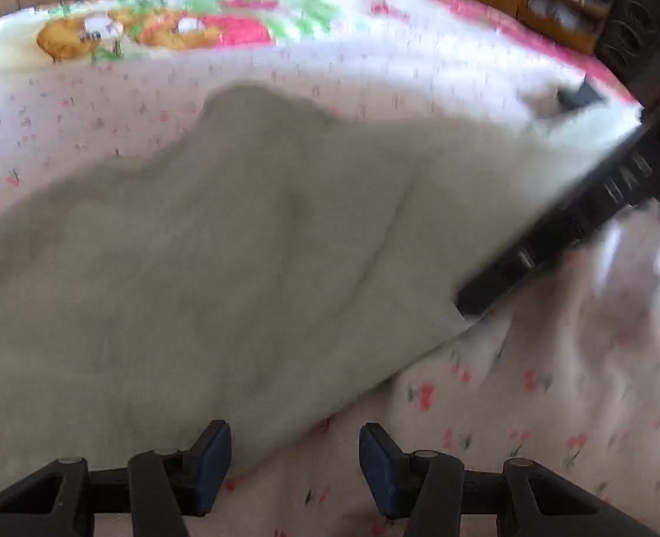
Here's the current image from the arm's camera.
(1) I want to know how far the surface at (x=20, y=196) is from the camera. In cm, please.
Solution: 24.3 centimeters.
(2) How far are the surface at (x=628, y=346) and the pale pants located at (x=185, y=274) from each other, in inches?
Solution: 10.0 inches.
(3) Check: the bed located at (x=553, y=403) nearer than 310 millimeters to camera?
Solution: Yes.
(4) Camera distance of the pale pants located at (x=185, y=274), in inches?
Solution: 7.5 inches.
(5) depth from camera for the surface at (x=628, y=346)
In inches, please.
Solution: 8.6 inches.
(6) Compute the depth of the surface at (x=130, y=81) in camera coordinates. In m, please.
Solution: 0.376 meters.
